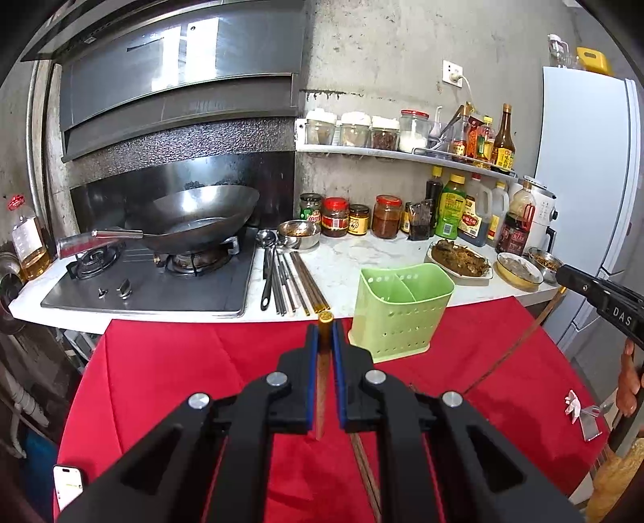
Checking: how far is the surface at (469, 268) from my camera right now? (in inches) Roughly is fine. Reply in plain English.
I'd say 24 in.
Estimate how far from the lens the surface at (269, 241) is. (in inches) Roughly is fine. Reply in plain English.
About 27 in from the camera.
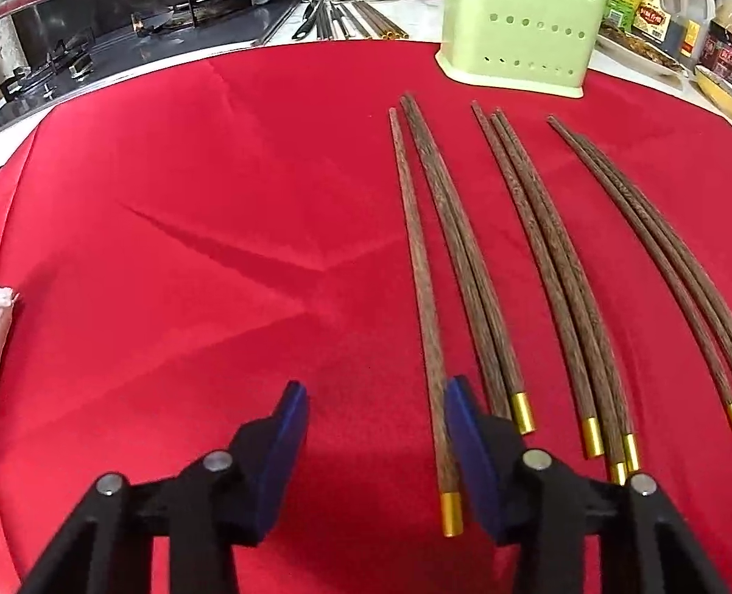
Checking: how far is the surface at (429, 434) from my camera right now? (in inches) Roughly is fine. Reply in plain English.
I'd say 5 in.
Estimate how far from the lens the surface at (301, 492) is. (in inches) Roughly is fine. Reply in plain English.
About 5 in from the camera.
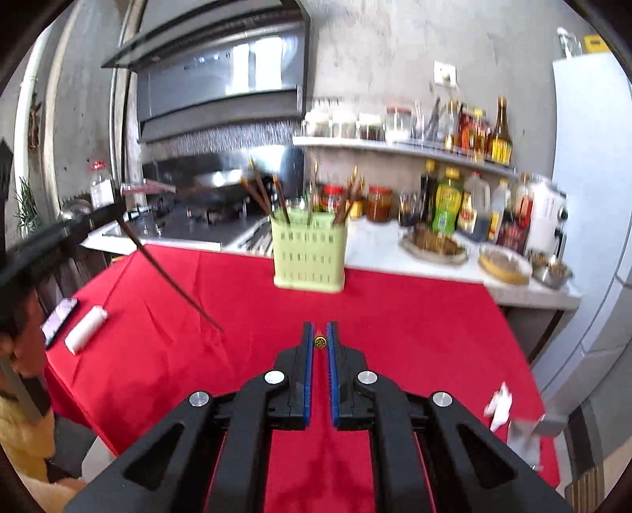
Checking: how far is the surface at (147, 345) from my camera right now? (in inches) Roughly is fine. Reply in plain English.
I'd say 12 in.
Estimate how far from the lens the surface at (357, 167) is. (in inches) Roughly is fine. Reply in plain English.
About 34 in from the camera.
